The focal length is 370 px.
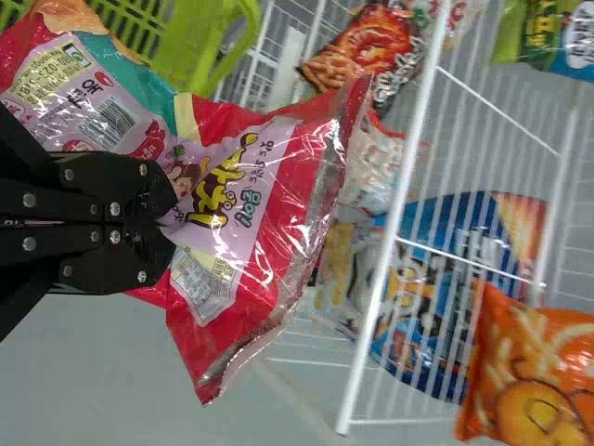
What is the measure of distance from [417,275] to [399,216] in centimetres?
18.7

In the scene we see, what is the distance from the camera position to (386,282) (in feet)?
1.64

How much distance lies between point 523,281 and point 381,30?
1.334 feet

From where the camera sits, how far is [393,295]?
1.617 feet

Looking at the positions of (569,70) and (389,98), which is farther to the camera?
(389,98)

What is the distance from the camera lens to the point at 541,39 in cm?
34.9

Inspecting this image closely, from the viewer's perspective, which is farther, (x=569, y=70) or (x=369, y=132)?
(x=369, y=132)

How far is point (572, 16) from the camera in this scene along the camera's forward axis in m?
0.34

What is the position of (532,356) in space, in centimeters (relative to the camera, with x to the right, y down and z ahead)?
(21.8, 12.8, 34.1)

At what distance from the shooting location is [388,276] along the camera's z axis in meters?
0.50

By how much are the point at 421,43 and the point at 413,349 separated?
1.490 ft

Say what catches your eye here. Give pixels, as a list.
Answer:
- snack bag (264,219)

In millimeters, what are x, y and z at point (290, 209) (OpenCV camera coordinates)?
(-5, -5, 169)

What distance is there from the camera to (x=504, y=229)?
0.45 m

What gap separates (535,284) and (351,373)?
0.930 ft

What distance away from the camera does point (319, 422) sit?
1.069ft

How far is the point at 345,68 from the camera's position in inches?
21.76
